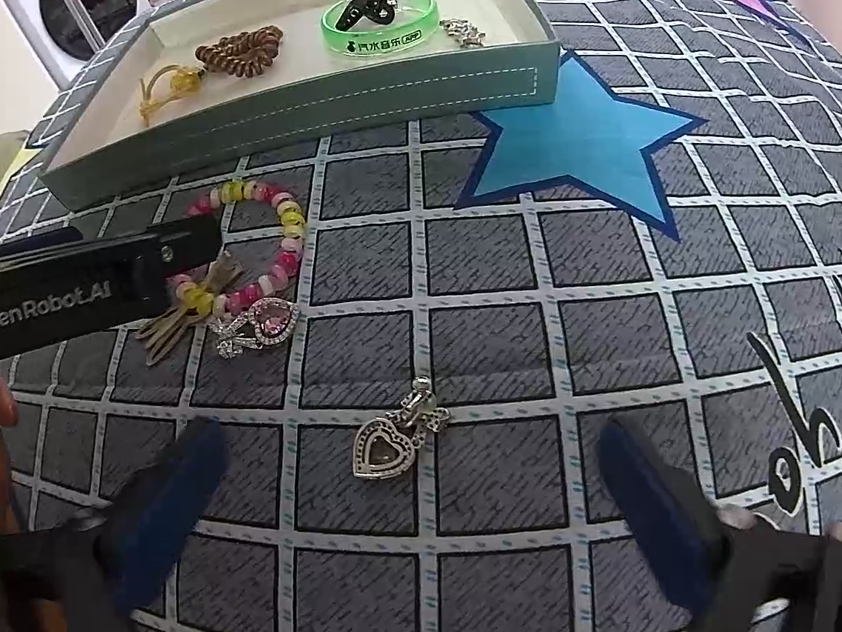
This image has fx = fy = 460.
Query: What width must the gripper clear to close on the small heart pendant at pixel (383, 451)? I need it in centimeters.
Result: 1.9 cm.
